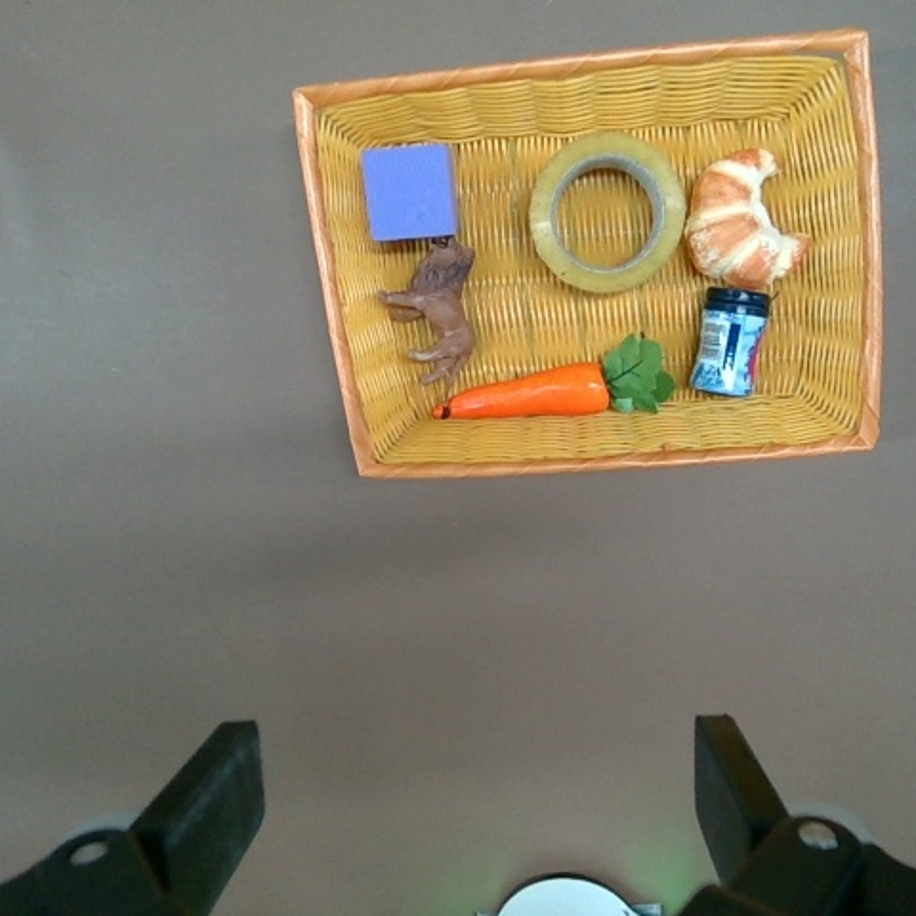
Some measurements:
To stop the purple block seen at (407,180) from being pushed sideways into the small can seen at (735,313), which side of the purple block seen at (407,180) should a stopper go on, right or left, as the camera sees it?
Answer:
right
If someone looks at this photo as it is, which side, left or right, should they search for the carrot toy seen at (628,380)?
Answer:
right
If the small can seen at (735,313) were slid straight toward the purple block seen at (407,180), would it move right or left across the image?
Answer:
left
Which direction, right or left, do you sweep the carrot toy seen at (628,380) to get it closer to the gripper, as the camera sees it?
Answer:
left
